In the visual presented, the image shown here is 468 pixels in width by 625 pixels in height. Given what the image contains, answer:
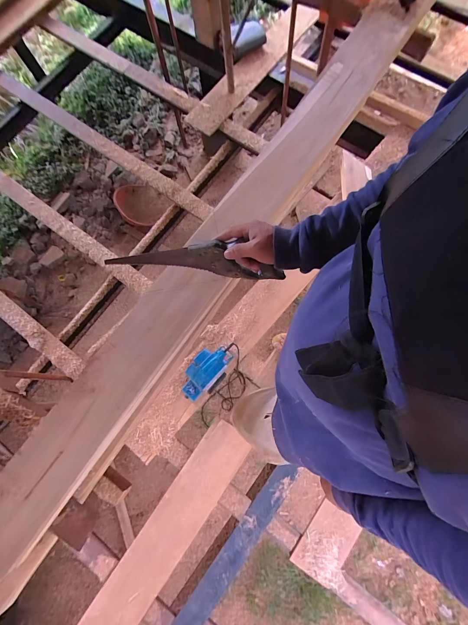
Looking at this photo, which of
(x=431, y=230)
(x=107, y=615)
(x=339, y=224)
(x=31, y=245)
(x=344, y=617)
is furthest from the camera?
(x=31, y=245)

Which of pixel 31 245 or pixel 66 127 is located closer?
pixel 66 127

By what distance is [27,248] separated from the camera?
7.508ft

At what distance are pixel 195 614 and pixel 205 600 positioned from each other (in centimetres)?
5.6

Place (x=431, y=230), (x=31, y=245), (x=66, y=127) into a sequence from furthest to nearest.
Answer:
(x=31, y=245) → (x=66, y=127) → (x=431, y=230)

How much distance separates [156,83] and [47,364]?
1.523 meters

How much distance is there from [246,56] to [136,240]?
1.309 metres

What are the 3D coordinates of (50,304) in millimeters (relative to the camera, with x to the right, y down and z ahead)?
(-1350, -56, 2102)

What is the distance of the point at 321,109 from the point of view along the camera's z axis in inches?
28.80

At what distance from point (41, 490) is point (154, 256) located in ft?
1.605

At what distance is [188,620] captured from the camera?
107.1 centimetres

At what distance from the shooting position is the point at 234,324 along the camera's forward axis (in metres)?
1.320

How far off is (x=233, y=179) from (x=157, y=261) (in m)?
2.155

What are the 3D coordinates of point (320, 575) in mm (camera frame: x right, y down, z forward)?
(359, 1087, 1182)

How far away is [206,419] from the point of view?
2.044m

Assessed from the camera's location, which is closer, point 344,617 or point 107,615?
point 107,615

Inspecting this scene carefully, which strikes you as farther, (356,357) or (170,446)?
(170,446)

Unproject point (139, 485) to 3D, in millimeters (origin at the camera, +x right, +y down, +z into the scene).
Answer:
(-640, 1171, 1933)

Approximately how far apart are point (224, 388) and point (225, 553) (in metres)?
1.008

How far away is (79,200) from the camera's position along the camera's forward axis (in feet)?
7.751

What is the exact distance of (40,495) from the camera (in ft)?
1.754

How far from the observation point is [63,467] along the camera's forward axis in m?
0.550

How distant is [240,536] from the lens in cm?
114.2
